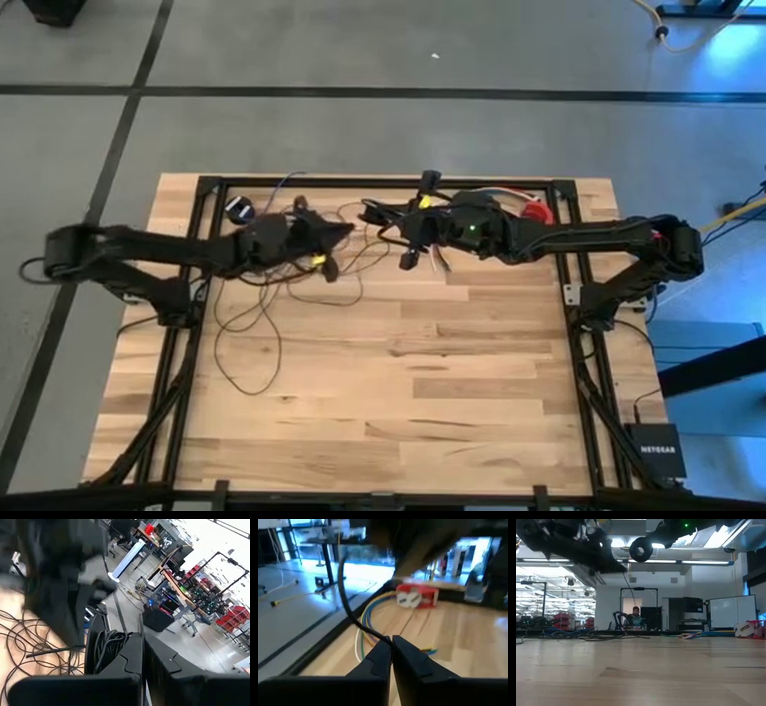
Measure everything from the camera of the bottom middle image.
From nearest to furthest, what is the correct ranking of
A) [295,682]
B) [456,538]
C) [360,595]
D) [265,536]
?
[295,682]
[456,538]
[360,595]
[265,536]

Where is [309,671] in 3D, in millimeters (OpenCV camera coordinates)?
(-156, 125, 345)

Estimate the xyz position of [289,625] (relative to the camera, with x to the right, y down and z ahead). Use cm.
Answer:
(-112.7, 16.0, 194.4)

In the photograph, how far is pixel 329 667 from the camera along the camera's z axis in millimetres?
352

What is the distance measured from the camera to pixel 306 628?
1.887m

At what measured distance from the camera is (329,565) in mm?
2904

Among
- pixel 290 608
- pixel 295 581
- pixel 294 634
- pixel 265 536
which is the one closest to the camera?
pixel 294 634

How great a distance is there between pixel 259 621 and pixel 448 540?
252.2 cm

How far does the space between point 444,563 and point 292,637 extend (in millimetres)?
2781

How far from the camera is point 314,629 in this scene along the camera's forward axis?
188.1 centimetres

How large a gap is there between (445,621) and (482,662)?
0.155m

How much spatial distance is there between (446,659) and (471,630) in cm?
13.5

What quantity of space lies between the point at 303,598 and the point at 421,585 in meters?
2.454

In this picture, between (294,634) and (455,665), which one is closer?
(455,665)

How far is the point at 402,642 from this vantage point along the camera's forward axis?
89 mm

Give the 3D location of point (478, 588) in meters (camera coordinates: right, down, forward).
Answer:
(0.337, -0.086, 0.617)

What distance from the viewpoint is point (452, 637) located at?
432 mm

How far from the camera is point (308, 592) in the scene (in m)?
2.795

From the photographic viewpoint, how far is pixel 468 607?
55.2 cm

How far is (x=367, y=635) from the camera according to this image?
0.430 meters

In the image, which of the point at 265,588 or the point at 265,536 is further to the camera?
the point at 265,536

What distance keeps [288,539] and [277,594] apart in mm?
2050

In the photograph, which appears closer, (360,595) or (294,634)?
(294,634)
